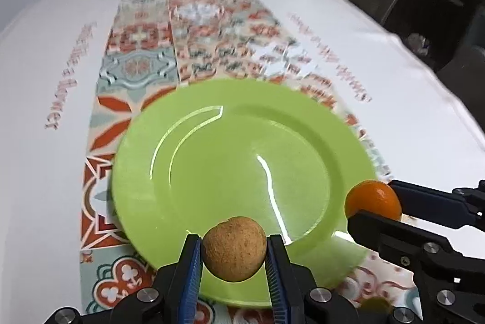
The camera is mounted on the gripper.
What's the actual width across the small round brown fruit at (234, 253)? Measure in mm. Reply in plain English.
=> 26mm, roughly.
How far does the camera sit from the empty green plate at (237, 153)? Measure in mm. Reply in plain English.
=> About 240mm.
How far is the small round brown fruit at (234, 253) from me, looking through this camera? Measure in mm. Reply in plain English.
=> I'd say 105mm.
